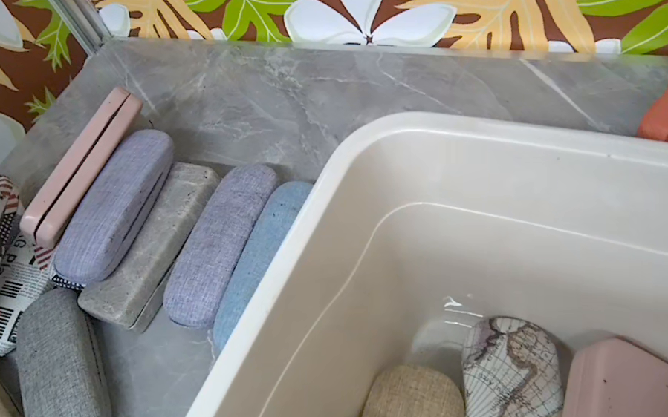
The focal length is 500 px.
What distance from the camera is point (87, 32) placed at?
0.807 m

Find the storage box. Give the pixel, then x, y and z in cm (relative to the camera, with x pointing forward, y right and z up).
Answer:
[479, 131], at (24.3, 7.1, 3.4)

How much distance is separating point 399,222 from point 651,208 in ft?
0.410

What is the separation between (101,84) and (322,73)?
0.338 m

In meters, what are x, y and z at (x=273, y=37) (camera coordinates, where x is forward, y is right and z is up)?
(0.694, -0.081, 0.216)

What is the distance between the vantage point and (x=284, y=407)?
23.5 centimetres

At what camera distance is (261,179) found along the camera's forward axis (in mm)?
471

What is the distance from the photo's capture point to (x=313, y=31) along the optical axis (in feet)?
2.152

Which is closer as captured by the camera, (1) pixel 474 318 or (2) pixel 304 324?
(2) pixel 304 324

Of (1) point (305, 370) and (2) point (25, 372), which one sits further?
(2) point (25, 372)

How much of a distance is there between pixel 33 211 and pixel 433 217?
0.361 m

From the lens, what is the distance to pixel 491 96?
1.638 ft

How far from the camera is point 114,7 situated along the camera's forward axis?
78.1 cm

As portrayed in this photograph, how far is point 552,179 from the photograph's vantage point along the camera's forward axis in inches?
9.33

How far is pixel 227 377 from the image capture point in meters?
0.203

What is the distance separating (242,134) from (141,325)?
225 mm

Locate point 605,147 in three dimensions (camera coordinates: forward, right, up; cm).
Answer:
(21.7, 11.8, 2.4)

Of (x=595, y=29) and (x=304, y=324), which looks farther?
(x=595, y=29)
